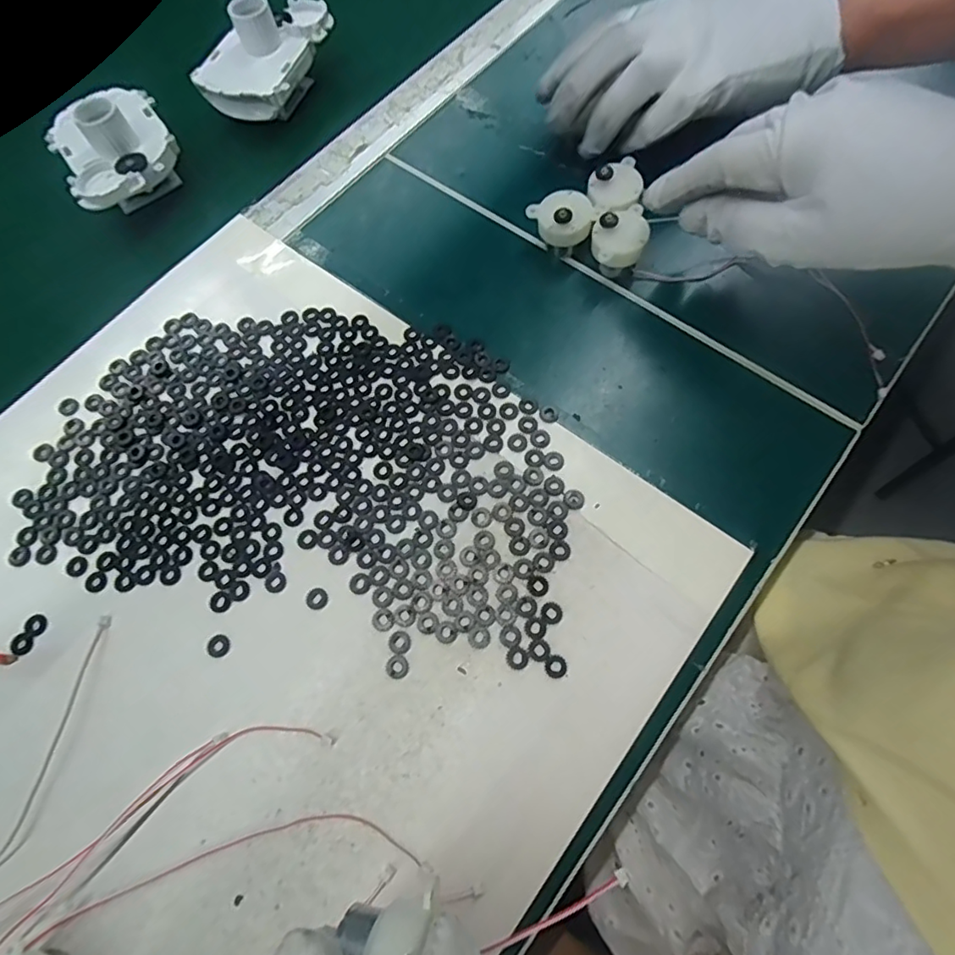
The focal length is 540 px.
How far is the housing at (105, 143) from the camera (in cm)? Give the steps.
Edges: (87, 95), (144, 206)
Physical span ≈ 8.3 cm
Span in the image = √((144 - 87)² + (206 - 95)²) = 125 px
Depth = focal length · physical span / span in the image = 540 · 8.3 / 125 = 35.9 cm
